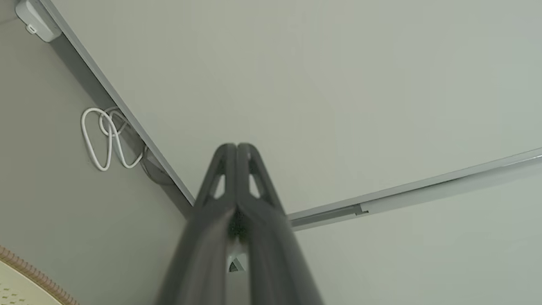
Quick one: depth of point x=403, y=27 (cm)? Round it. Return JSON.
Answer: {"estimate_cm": 65}
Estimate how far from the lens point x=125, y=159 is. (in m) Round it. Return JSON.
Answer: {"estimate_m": 0.82}
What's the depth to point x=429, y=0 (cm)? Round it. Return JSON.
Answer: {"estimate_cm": 62}
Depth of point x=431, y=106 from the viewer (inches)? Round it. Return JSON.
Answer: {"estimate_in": 30}
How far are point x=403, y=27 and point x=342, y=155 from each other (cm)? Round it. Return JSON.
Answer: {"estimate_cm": 32}
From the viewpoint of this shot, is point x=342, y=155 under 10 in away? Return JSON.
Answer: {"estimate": false}
